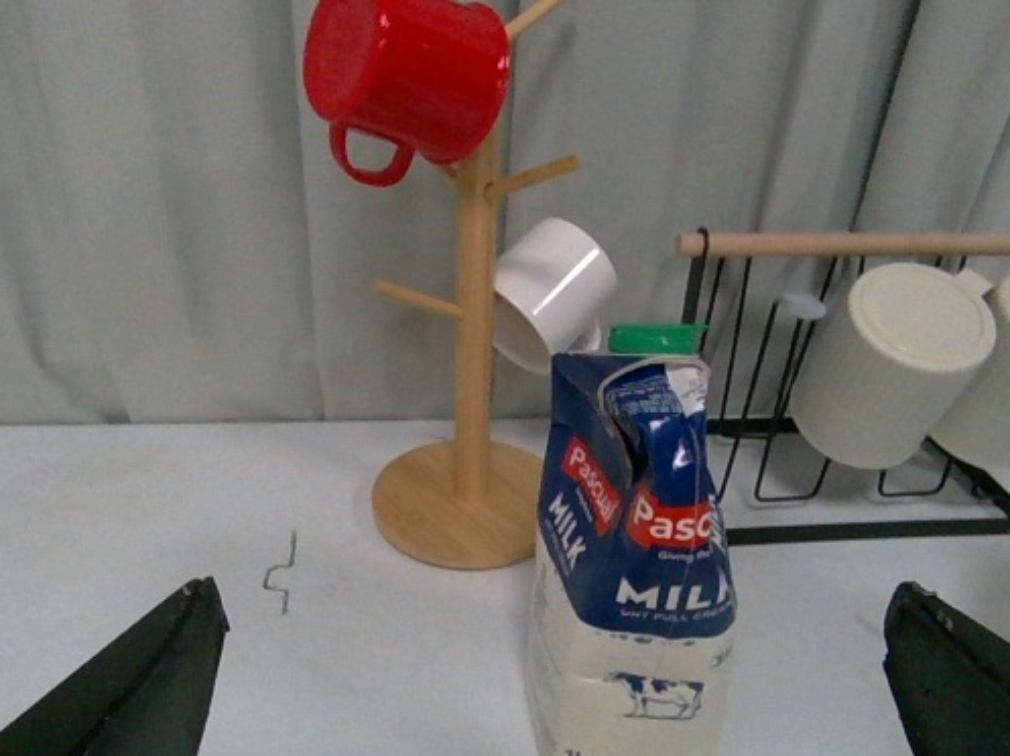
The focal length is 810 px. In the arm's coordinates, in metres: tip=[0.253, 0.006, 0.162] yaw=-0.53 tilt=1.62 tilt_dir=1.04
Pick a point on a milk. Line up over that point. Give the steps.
Milk: at (630, 588)
Spot straight below the gripper: below the image
Gap right in the image ≈ 0.053 m
Gap up in the image ≈ 0.141 m
Image right, in the arm's axes = (cos(yaw), sin(yaw)) = (cos(-0.53), sin(-0.53)) = (0.863, -0.506)
Image up, in the arm's axes = (-sin(yaw), cos(yaw)) = (0.506, 0.863)
Move = gap right · image right + gap up · image up = 0.053 · (0.863, -0.506) + 0.141 · (0.506, 0.863) = (0.117, 0.095) m
New position = tip + move = (0.253, 0.006) + (0.117, 0.095) = (0.370, 0.101) m
Length of the move = √(0.117² + 0.095²) = 0.151 m
Lined up before moving (within 0.02 m)? 0.151 ≥ 0.02, so no
